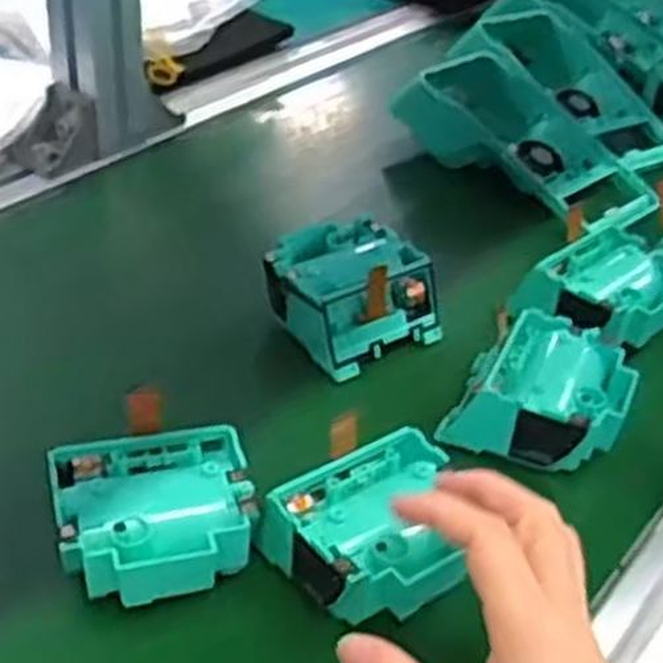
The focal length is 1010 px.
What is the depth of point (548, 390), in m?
0.464
